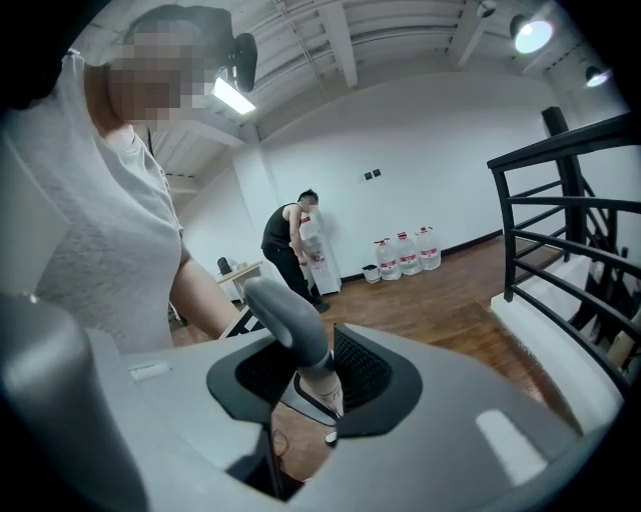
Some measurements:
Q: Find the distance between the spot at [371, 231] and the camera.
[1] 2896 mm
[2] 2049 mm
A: 2
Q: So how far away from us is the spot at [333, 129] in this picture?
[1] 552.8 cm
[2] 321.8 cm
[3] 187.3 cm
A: 3
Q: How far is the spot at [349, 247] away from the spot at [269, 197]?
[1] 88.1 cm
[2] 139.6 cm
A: 2
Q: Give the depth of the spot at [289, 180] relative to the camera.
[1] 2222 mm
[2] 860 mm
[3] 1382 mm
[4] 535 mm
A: 1
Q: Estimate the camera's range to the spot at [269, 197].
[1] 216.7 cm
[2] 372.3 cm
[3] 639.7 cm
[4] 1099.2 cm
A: 1
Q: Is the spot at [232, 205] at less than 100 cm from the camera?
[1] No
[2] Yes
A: 1
